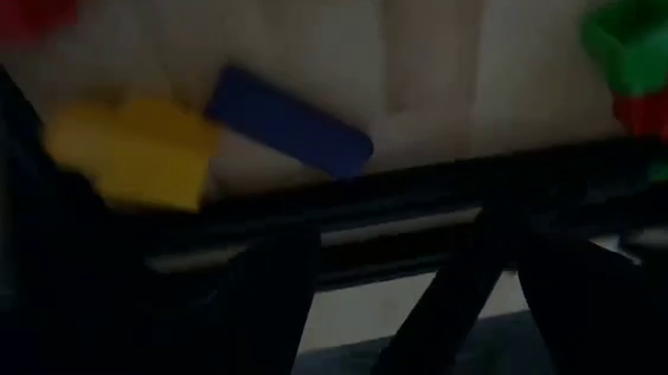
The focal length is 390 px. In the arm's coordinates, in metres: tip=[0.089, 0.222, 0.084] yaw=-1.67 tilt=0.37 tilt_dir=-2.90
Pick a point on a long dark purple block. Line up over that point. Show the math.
Long dark purple block: pixel (273, 118)
Going straight down, the gripper lands at: (381, 78)
Gap right in the picture: about -0.049 m
Gap up in the picture: about -0.010 m
Picture right, in the arm's axes = (cos(yaw), sin(yaw)) = (cos(-1.67), sin(-1.67)) = (-0.099, -0.995)
Picture up, in the arm's axes = (-sin(yaw), cos(yaw)) = (0.995, -0.099)
Move = gap right * picture right + gap up * picture up = -0.049 * (-0.099, -0.995) + (-0.010) * (0.995, -0.099) = (-0.005, 0.050) m
Target = tip + move = (0.089, 0.222) + (-0.005, 0.050) = (0.084, 0.272) m
Distance to move = sqrt((-0.005)^2 + 0.050^2) = 0.050 m
Lined up before moving (within 0.02 m)? 0.050 >= 0.02, so no
